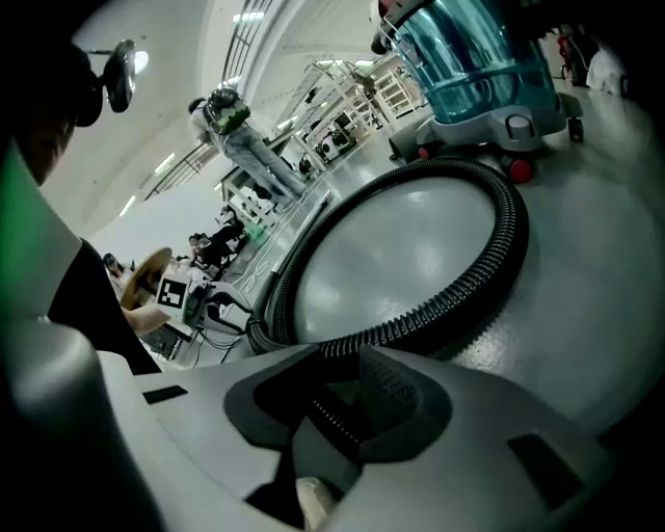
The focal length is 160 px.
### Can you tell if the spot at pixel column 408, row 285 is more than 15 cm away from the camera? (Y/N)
Y

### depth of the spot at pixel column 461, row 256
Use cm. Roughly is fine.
17 cm

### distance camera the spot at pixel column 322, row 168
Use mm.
2071 mm

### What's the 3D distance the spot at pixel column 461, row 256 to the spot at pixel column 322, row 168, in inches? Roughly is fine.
95 in

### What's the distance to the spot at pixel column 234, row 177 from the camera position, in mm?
1414 mm

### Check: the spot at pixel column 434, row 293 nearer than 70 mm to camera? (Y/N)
N

